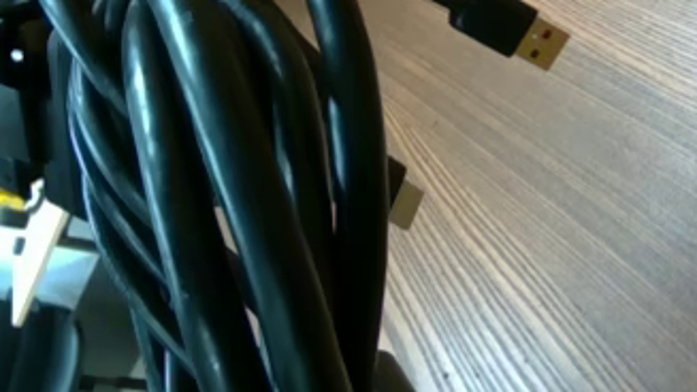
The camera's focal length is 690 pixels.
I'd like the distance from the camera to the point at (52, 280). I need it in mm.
It's about 2709 millimeters away.
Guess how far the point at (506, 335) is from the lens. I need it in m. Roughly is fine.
0.42 meters from the camera.
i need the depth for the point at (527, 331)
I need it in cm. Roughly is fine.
It's about 41 centimeters away.
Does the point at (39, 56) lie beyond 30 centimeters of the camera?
no
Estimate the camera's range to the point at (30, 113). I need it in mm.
It's 199 millimeters away.
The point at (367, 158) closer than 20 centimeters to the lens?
yes
